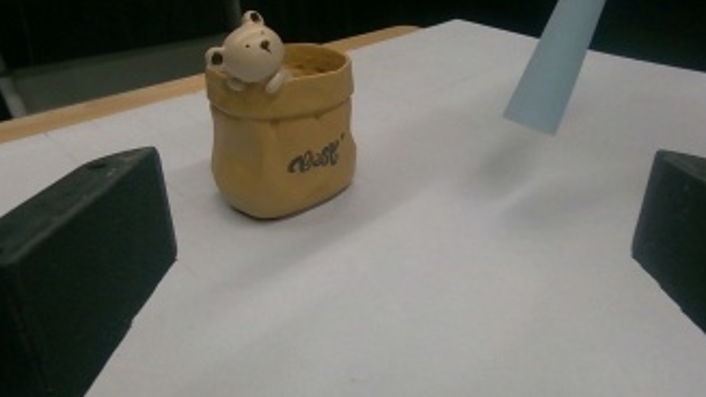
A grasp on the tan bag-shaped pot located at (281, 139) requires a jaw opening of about 7cm.
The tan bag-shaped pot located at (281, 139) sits 24cm from the camera.
